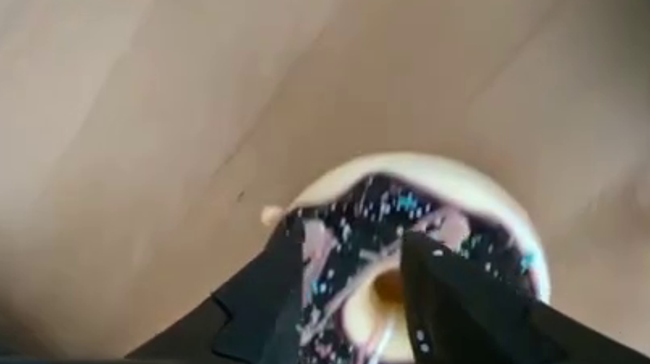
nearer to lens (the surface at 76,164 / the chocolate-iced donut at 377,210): the chocolate-iced donut at 377,210
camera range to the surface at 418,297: 9.3 cm
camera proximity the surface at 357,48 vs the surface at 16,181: the surface at 357,48
